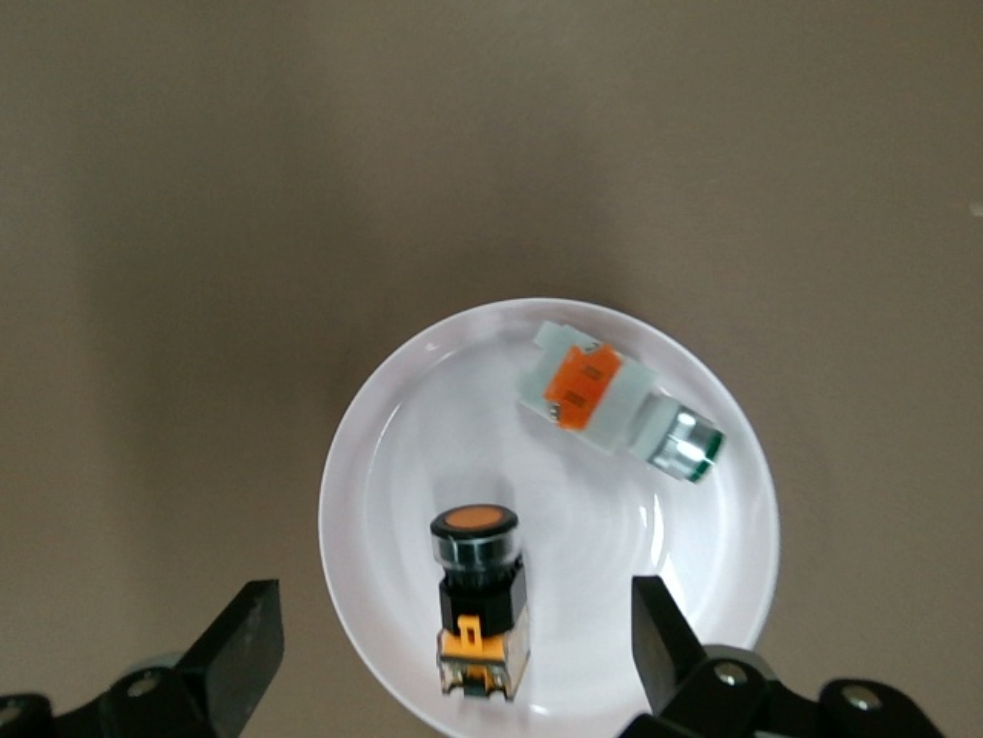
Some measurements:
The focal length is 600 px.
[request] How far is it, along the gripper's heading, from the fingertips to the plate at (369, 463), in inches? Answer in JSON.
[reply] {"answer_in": 4.0}
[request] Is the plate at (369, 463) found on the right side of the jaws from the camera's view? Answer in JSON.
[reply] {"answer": false}
